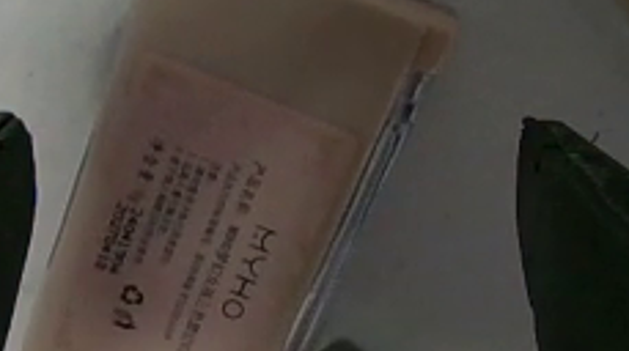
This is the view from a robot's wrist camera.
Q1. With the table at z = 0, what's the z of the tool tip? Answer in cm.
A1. 2.3 centimeters

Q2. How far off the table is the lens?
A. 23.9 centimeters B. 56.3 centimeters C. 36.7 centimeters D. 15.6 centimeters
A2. D. 15.6 centimeters

